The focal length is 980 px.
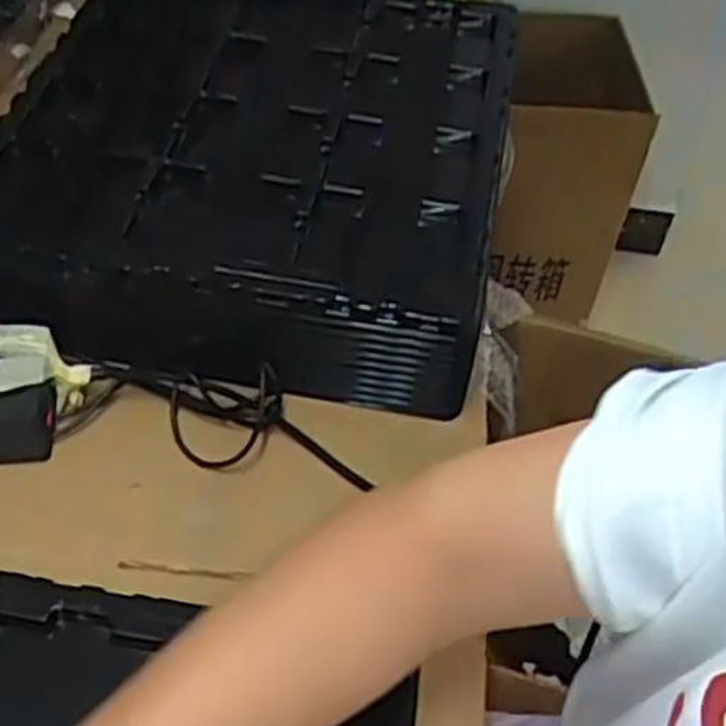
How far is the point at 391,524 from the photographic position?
399 millimetres

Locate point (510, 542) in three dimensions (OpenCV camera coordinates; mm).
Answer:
(59, 72, 393)

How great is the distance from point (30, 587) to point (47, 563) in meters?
0.02

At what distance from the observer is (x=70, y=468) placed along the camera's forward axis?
22.06 inches

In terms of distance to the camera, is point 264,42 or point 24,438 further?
point 264,42

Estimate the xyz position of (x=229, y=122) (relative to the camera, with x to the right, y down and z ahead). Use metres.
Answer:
(-0.096, -0.172, 0.693)

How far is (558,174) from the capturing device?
49.49 inches

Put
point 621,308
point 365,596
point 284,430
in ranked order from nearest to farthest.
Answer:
point 365,596 → point 284,430 → point 621,308

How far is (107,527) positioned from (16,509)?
0.167 feet

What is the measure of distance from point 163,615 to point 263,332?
17.1 cm

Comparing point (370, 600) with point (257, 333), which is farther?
point (257, 333)

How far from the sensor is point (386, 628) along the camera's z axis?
1.295 ft

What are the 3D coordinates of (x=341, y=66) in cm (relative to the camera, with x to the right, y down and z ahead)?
(-1.6, -22.0, 71.9)

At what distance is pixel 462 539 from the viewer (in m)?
0.40

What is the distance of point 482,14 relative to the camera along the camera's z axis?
0.77 m

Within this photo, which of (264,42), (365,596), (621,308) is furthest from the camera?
(621,308)

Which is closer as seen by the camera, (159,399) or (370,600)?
(370,600)

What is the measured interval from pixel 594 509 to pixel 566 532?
20 millimetres

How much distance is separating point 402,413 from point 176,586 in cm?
17.4

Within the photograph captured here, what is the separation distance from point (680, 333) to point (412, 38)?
4.413 ft

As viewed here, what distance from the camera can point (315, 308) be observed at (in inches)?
21.98

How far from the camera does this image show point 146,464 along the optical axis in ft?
1.87

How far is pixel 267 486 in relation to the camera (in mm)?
564
